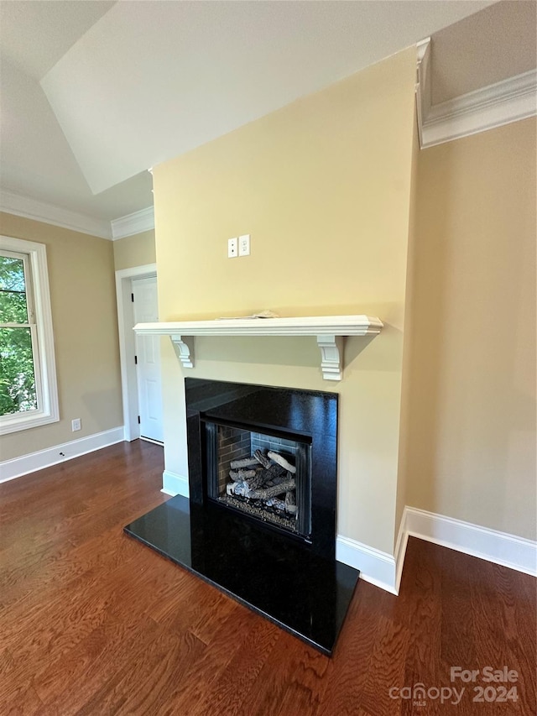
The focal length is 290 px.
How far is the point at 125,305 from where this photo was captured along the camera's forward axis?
3.30 meters

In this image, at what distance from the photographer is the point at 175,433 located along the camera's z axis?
2.22 meters

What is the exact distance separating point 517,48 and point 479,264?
2.88 ft

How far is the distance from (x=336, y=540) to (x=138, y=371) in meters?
2.77

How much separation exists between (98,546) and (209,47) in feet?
9.07

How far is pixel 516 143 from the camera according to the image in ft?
4.77

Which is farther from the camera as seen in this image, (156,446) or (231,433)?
(156,446)

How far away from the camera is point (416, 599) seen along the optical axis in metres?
1.41

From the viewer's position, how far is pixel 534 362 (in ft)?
4.89

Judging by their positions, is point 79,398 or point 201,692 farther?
point 79,398

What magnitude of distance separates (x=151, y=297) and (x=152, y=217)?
2.61 feet

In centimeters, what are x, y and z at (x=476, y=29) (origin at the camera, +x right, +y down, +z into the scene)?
(82, -130, 116)

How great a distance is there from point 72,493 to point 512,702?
279 cm

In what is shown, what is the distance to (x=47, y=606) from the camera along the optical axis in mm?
1394

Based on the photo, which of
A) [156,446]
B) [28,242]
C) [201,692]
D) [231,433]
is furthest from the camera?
[156,446]

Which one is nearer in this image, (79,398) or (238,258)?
(238,258)

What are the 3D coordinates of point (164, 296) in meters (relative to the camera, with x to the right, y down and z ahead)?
(-0.76, -0.45, 2.13)

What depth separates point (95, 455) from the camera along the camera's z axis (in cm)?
310

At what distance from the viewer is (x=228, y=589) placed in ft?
4.70

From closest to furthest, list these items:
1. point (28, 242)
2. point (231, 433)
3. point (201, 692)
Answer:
point (201, 692), point (231, 433), point (28, 242)

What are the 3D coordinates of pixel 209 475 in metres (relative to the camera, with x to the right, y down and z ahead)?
(-0.42, 0.84, 2.09)

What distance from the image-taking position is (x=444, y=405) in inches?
68.2

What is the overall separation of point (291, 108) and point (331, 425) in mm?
1651
